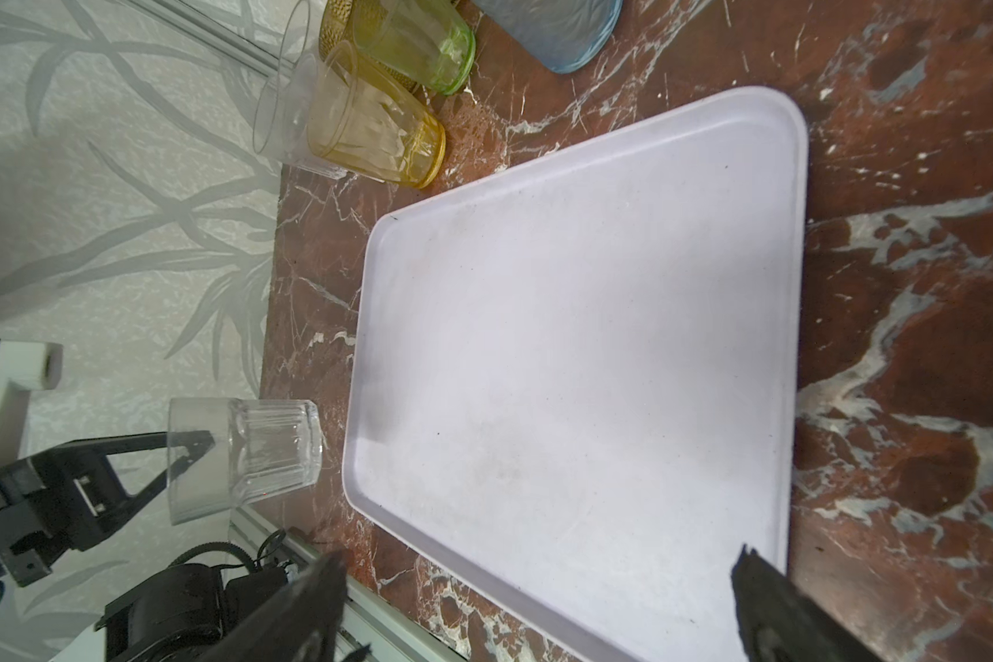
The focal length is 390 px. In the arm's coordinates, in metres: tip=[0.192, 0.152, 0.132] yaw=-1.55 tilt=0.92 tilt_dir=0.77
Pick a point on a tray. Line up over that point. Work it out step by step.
Tray: at (574, 387)
Going straight down, the gripper lands at: (701, 494)
Error right in the picture ≈ -0.071 m
Error up in the picture ≈ 0.050 m
Picture right, in the arm's axes = (cos(yaw), sin(yaw)) = (cos(-1.55), sin(-1.55)) = (0.021, -1.000)
Picture up, in the arm's axes = (-sin(yaw), cos(yaw)) = (1.000, 0.021)
Move = error right × picture right + error up × picture up = -0.071 × (0.021, -1.000) + 0.050 × (1.000, 0.021) = (0.049, 0.072) m
New position = tip + move = (0.192, 0.152) + (0.049, 0.072) = (0.241, 0.224) m
Distance to move = √(0.049² + 0.072²) = 0.087 m
Already lined up (within 0.02 m)? 0.087 ≥ 0.02, so no
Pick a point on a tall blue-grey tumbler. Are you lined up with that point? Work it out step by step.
Tall blue-grey tumbler: at (562, 30)
Going straight down, the gripper lands at: (701, 494)
Error right in the picture ≈ -0.053 m
Error up in the picture ≈ 0.250 m
Picture right, in the arm's axes = (cos(yaw), sin(yaw)) = (cos(-1.55), sin(-1.55)) = (0.021, -1.000)
Picture up, in the arm's axes = (-sin(yaw), cos(yaw)) = (1.000, 0.021)
Move = error right × picture right + error up × picture up = -0.053 × (0.021, -1.000) + 0.250 × (1.000, 0.021) = (0.249, 0.058) m
New position = tip + move = (0.192, 0.152) + (0.249, 0.058) = (0.441, 0.210) m
Distance to move = √(0.249² + 0.058²) = 0.256 m
Lined up (within 0.02 m)? 0.256 ≥ 0.02, so no
